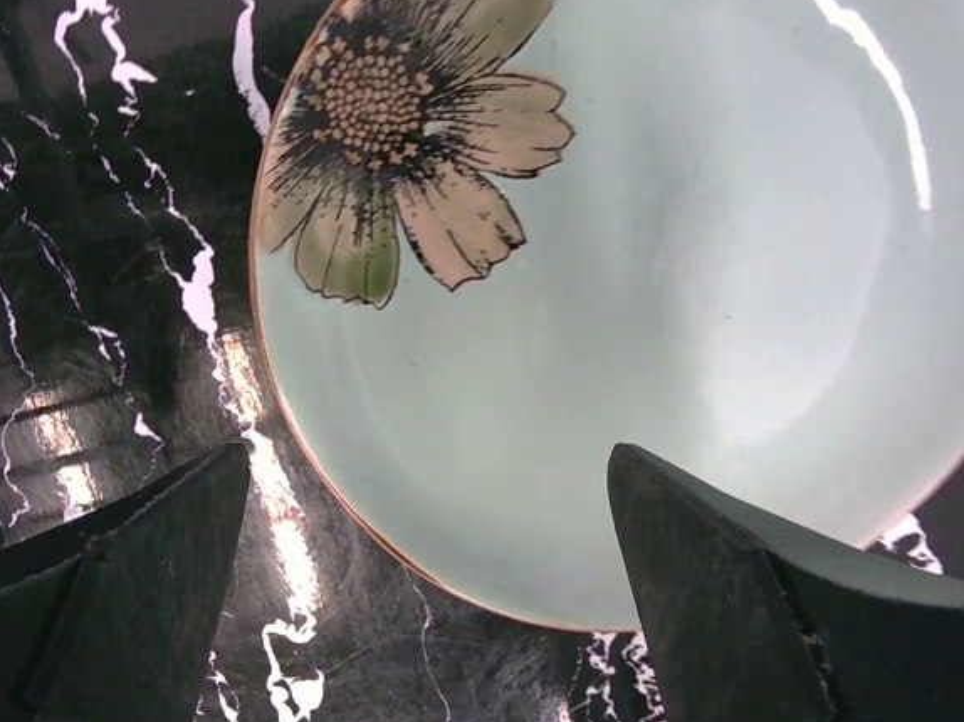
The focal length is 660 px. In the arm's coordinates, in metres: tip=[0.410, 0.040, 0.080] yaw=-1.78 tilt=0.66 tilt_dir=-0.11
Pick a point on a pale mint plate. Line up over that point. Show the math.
Pale mint plate: at (581, 207)
Going straight down, the gripper lands at: (440, 401)
Gap right in the picture ≈ 0.041 m
Gap up in the picture ≈ 0.057 m
Picture right, in the arm's axes = (cos(yaw), sin(yaw)) = (cos(-1.78), sin(-1.78)) = (-0.208, -0.978)
Picture up, in the arm's axes = (-sin(yaw), cos(yaw)) = (0.978, -0.208)
Move = gap right · picture right + gap up · picture up = 0.041 · (-0.208, -0.978) + 0.057 · (0.978, -0.208) = (0.047, -0.052) m
New position = tip + move = (0.410, 0.040) + (0.047, -0.052) = (0.457, -0.012) m
Distance to move = √(0.047² + (-0.052)²) = 0.070 m
Lined up already (within 0.02 m)? 0.070 ≥ 0.02, so no
